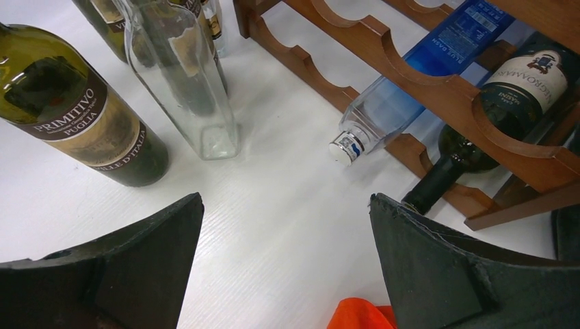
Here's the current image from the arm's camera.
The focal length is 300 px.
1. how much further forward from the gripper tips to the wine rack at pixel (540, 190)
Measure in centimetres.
5.3 cm
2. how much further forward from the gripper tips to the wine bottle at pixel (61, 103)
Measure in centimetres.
9.2 cm
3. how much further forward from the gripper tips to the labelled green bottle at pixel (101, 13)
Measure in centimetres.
28.4 cm
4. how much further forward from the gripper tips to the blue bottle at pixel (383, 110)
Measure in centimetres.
16.4 cm
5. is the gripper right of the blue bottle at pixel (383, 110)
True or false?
false
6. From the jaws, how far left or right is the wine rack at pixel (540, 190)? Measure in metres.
right by 0.206 m
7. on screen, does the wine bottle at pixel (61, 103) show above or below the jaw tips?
above
